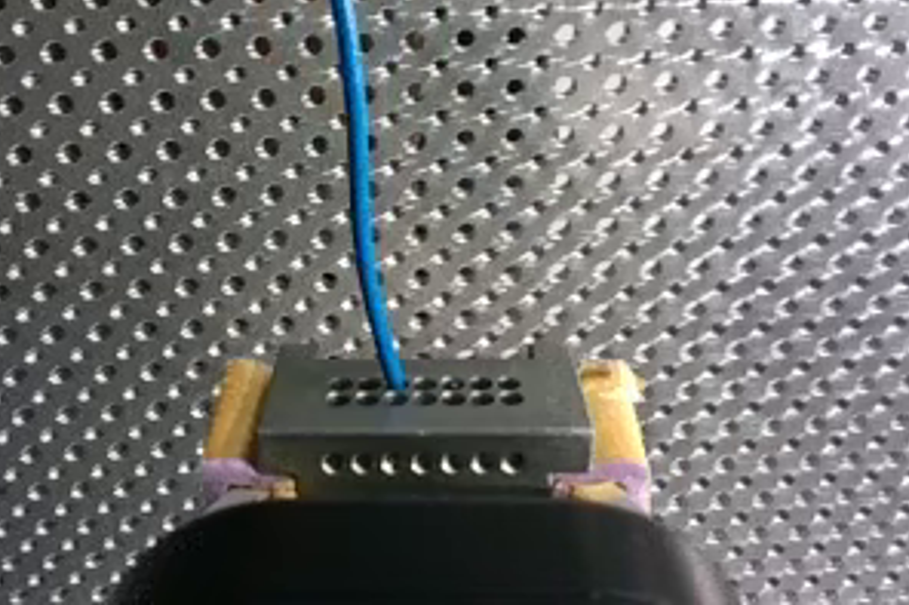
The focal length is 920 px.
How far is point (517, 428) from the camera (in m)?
0.112
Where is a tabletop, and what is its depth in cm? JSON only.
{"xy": [803, 176], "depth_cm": 38.6}
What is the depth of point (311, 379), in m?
0.123
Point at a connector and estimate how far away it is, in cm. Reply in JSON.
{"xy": [422, 406], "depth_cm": 11.7}
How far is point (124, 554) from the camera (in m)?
0.446
